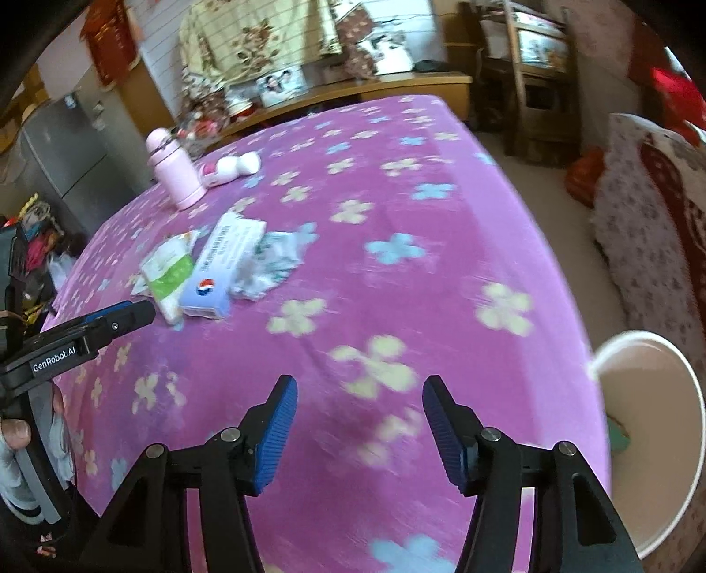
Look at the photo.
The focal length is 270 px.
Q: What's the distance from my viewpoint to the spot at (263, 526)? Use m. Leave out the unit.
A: 0.117
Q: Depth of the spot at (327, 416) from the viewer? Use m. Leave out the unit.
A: 0.150
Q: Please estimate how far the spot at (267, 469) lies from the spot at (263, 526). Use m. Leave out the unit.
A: 0.094
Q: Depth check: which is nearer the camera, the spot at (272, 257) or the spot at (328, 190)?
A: spot at (272, 257)
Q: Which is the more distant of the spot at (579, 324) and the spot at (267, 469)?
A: spot at (579, 324)
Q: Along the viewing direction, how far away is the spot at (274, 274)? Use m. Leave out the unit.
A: 0.212
